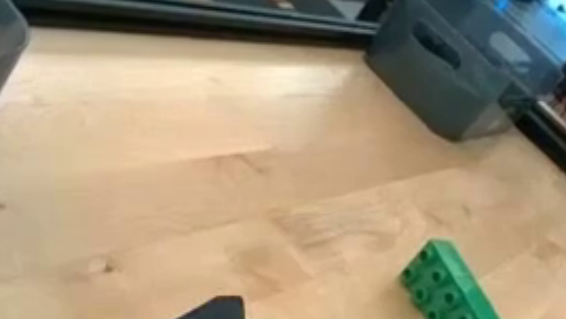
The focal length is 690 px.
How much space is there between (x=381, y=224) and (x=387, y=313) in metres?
0.084

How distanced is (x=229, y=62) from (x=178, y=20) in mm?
46

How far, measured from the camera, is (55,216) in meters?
0.309

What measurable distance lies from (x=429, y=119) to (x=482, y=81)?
0.196 ft

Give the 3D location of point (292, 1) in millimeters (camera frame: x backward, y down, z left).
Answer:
(-3453, -771, -59)

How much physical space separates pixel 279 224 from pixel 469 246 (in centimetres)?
17.3

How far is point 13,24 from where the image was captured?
25.5 centimetres

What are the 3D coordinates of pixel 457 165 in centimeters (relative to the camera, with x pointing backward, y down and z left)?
(-59.6, 0.6, -15.5)

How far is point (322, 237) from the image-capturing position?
1.319 feet

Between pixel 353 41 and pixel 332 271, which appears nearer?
pixel 332 271

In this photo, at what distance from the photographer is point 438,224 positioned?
0.490 meters

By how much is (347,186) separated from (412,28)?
22.6 cm

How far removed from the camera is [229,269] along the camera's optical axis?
0.339 meters

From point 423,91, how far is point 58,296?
16.79 inches

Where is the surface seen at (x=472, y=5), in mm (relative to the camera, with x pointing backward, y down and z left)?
(-756, -171, -211)

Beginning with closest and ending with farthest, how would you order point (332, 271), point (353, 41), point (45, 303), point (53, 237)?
point (45, 303)
point (53, 237)
point (332, 271)
point (353, 41)

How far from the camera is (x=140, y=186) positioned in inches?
13.92

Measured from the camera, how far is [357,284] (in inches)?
15.15

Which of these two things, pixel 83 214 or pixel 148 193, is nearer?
pixel 83 214

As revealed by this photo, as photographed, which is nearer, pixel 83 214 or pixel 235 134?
pixel 83 214

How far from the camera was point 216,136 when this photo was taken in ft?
1.401

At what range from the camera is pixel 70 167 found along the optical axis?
339 millimetres

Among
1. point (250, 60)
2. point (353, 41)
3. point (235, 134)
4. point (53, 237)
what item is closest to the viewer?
point (53, 237)
